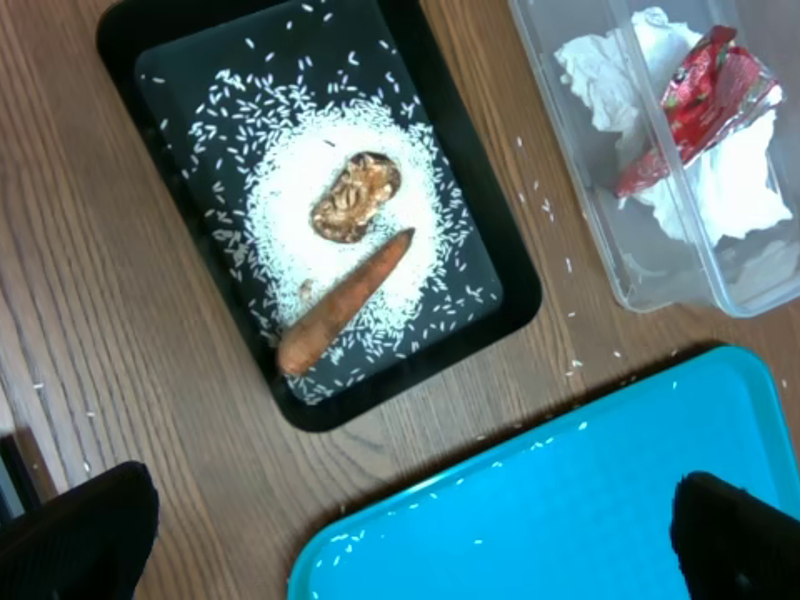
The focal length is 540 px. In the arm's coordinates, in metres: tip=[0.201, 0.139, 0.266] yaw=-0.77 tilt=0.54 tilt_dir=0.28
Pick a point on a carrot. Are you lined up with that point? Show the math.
Carrot: pixel (317, 330)
Going straight down, the gripper lands at: (299, 357)
Gap right in the picture ≈ 0.011 m
Gap up in the picture ≈ 0.016 m
Picture right, in the arm's axes = (cos(yaw), sin(yaw)) = (cos(-0.77), sin(-0.77)) = (0.718, -0.696)
Picture up, in the arm's axes = (-sin(yaw), cos(yaw)) = (0.696, 0.718)
Move = gap right × picture right + gap up × picture up = 0.011 × (0.718, -0.696) + 0.016 × (0.696, 0.718) = (0.019, 0.004) m
Target = tip + move = (0.201, 0.139) + (0.019, 0.004) = (0.220, 0.143) m
Distance to move = √(0.019² + 0.004²) = 0.019 m
Lined up (within 0.02 m)? 0.019 < 0.02, so yes
